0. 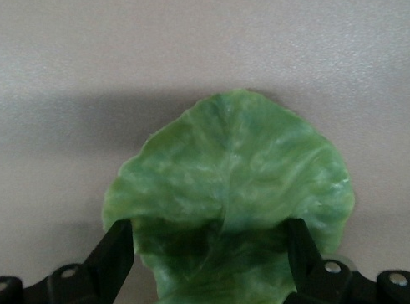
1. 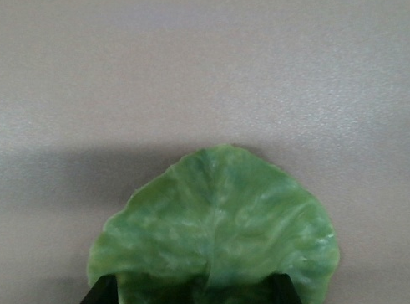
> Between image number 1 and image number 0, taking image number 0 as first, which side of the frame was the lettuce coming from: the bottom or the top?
the top
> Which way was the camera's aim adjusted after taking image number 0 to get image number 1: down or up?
up
